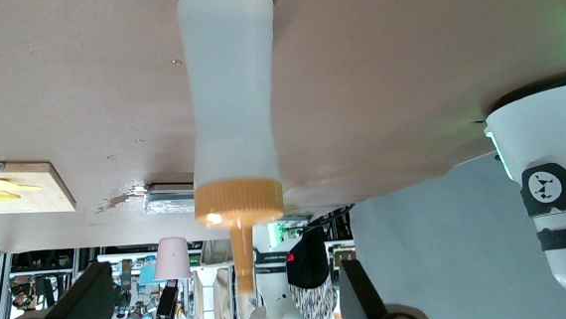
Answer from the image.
- If I want the jaws centered on the translucent whitish bottle near [224, 9] vertically in the wrist view, how far up or down do I go, in cm? Leave out the unit. Count up as positive.
= 12.4
- What is the depth gap between the gripper fingertips and the translucent whitish bottle near [224, 9], along the approach direction only, in cm? Leave out the unit.
= 10.2
